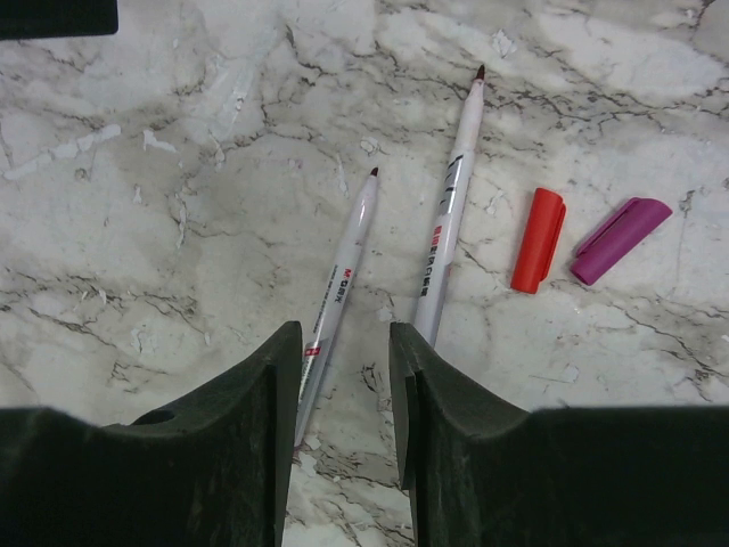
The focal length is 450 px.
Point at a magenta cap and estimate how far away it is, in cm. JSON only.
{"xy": [622, 239], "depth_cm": 17.4}
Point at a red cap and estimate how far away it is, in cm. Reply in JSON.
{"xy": [539, 239], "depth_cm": 17.8}
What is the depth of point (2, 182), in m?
0.212
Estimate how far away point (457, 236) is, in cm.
18.3
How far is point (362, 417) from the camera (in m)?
0.200
